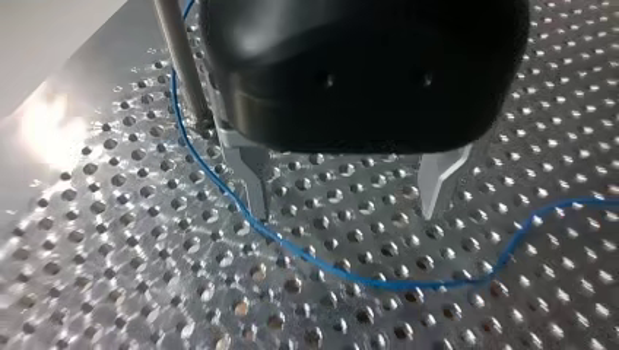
Where along the depth axis is the thin upright post at pixel (177,66), counting from the camera? A rough figure will do. Tell me briefly.
243 mm.
Find the real distance, not the image one, between pixel (295,196) and the thin upright post at pixel (177,66). A rough figure will do. Tell me briefly.
About 97 mm apart.
What's the z-distance of pixel (264,286) from the camera? A rough figure will do. Tell me briefly.
Roughly 233 mm from the viewpoint.
Report the depth value at pixel (408,292). A rough figure will do. Tell me briefly.
233 mm or so.
Guess how far pixel (543,168) is from the lens. A rough figure will do. Answer in a sentence.
I'd say 275 mm.
Say how far pixel (264,286) is from pixel (86,223). A rough figure will do. Answer in a sentence.
It's about 107 mm.
Would you say pixel (365,222) sits under 360 mm away from the camera? True or false?
True.
